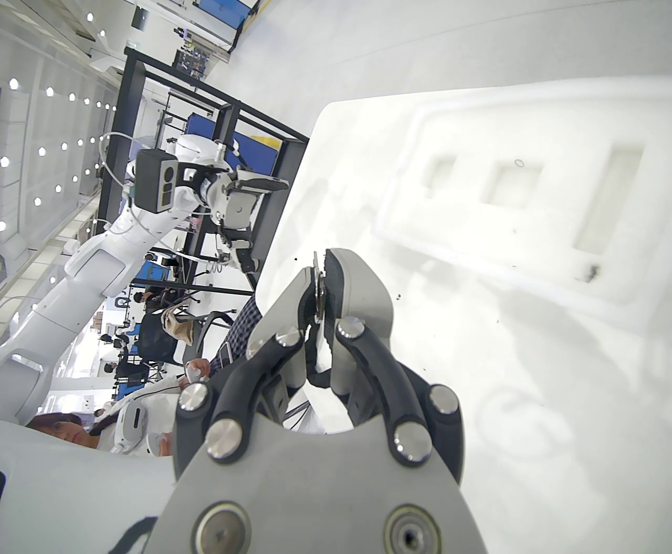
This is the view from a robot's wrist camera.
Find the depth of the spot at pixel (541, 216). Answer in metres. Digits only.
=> 0.229
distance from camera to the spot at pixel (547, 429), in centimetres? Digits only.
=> 21.9
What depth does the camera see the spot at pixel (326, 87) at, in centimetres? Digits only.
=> 189.1
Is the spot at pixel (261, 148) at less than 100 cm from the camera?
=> No
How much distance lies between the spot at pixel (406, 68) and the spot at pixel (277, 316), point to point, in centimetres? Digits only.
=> 165.3
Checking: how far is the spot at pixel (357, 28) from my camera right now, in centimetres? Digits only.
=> 170.9
